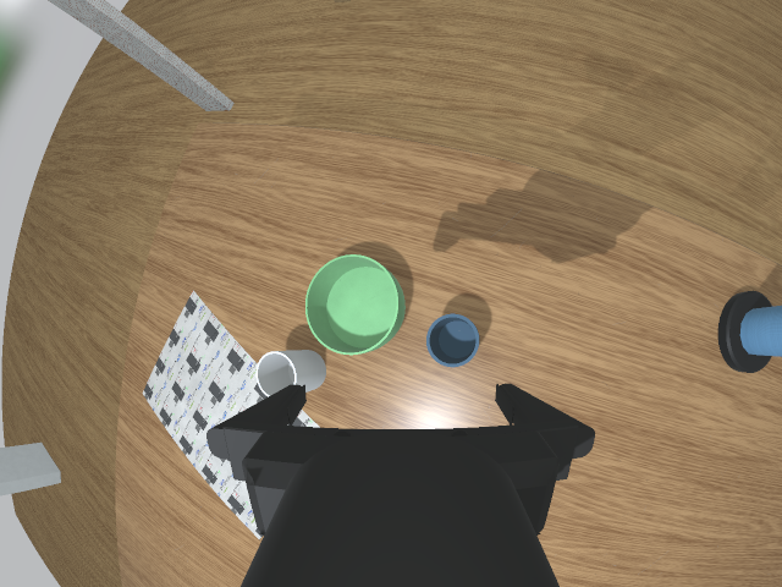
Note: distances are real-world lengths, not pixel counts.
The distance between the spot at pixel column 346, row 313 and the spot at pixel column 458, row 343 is 12.4 cm.
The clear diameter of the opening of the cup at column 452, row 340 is 4.1 cm.
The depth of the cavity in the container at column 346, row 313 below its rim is 4.0 cm.
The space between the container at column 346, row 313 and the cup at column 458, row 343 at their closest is 3.3 cm.
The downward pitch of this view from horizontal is 73 degrees.
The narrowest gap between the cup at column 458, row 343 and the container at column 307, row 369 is 12.4 cm.
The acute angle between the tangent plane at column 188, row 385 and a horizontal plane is 0 degrees.
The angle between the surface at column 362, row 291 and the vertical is 90 degrees.
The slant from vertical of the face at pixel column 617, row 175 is 90 degrees.
